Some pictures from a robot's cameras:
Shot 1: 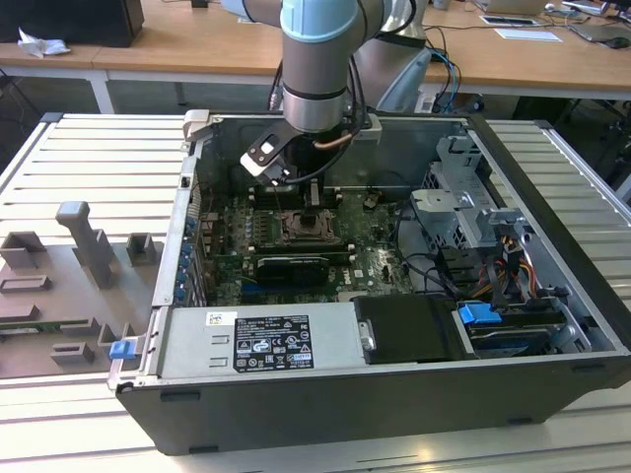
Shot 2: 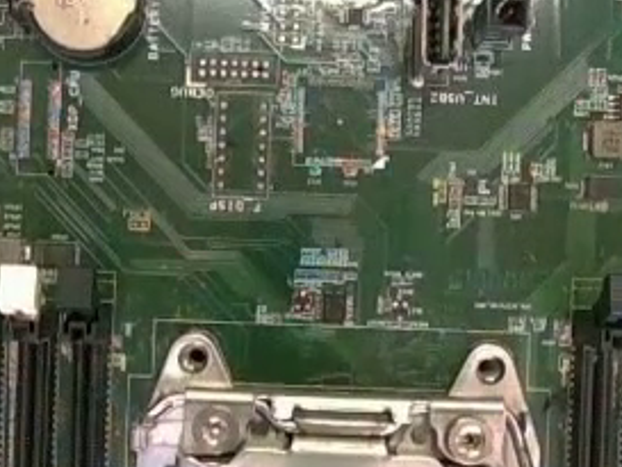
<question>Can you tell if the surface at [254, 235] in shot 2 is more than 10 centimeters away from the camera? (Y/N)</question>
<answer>Y</answer>
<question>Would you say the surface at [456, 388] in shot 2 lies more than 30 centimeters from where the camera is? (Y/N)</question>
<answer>N</answer>
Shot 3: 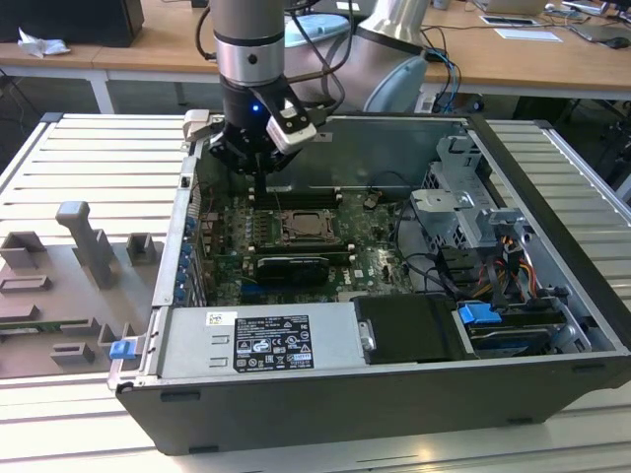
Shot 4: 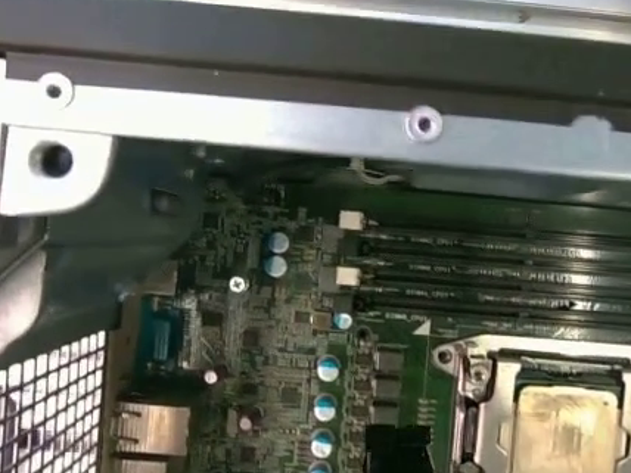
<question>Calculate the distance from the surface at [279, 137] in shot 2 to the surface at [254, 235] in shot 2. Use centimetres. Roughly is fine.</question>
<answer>2</answer>
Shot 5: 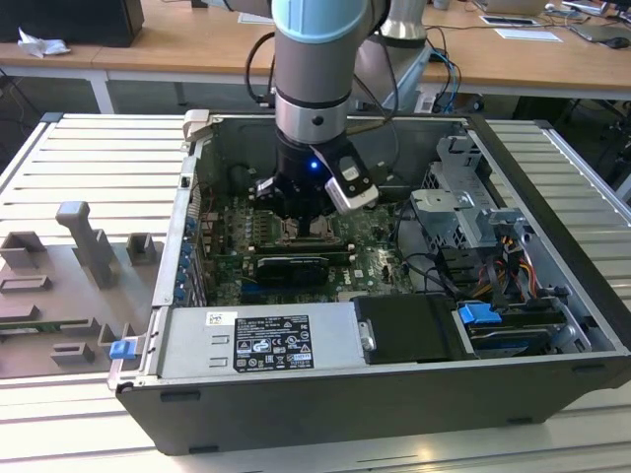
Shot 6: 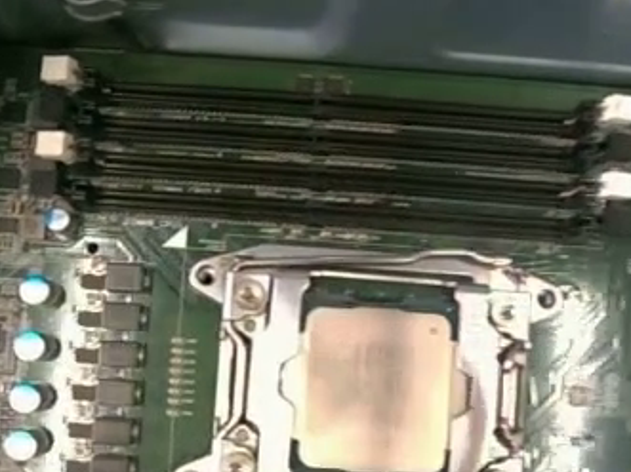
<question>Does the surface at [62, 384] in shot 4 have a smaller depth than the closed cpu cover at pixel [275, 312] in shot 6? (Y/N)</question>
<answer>Y</answer>
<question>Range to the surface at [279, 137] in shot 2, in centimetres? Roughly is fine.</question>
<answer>17</answer>
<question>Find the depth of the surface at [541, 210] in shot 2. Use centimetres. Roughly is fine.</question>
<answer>17</answer>
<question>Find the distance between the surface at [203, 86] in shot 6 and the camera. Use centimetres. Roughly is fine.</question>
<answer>21</answer>
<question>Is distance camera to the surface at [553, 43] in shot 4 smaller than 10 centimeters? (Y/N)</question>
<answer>Y</answer>
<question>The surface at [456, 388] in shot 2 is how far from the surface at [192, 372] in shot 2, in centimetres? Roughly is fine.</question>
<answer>5</answer>
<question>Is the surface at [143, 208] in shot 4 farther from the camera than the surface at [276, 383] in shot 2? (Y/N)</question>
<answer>N</answer>
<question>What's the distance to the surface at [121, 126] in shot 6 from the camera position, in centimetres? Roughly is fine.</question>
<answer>21</answer>
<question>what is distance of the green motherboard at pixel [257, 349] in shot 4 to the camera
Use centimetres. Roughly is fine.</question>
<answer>23</answer>
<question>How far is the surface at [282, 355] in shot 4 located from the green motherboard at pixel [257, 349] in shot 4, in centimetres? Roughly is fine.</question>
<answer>1</answer>
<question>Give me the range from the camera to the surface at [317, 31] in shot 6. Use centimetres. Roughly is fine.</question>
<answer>21</answer>
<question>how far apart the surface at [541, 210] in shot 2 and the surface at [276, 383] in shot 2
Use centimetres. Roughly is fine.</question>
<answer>6</answer>
